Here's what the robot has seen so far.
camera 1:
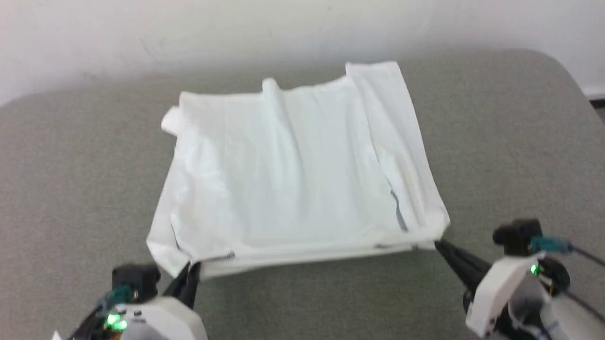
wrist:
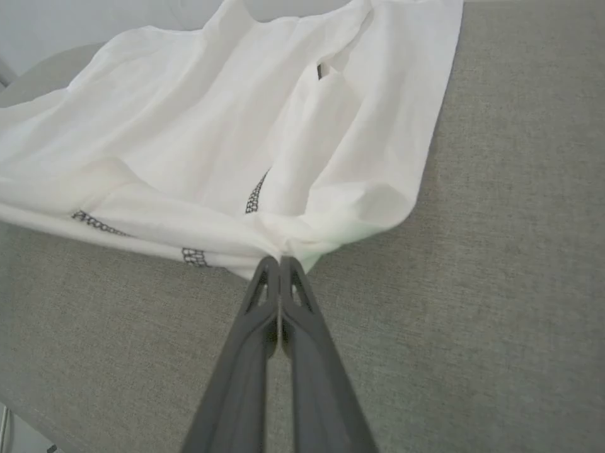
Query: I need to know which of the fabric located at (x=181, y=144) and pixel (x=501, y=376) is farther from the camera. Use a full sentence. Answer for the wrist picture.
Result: In terms of distance to the camera, between the fabric located at (x=181, y=144) and pixel (x=501, y=376) the larger belongs to the fabric located at (x=181, y=144).
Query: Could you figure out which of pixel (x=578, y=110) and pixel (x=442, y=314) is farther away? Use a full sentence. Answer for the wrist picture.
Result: Looking at pixel (x=578, y=110) and pixel (x=442, y=314), the one further back is pixel (x=578, y=110).
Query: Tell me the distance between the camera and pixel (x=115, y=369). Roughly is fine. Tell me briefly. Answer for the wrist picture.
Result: Pixel (x=115, y=369) lies at roughly 7 inches from the camera.
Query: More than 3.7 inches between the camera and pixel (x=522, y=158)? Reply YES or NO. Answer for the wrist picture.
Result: YES
